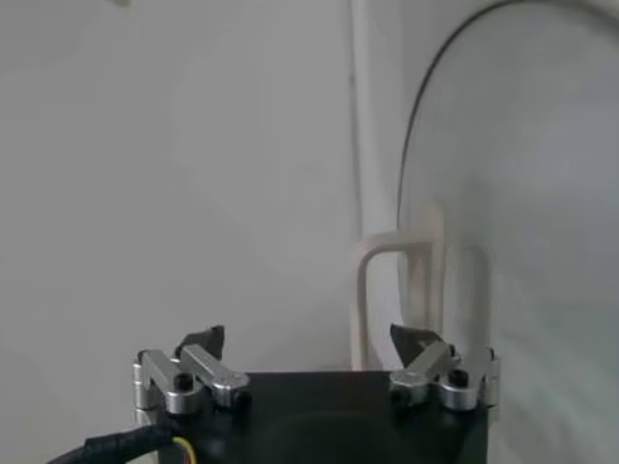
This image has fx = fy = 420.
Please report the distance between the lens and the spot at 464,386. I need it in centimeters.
~15.5 centimeters
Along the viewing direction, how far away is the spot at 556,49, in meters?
~0.160 meters
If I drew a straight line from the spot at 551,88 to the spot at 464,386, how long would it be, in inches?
~4.6 inches
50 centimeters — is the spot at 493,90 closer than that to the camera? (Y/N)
Y
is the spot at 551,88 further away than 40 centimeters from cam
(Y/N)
N
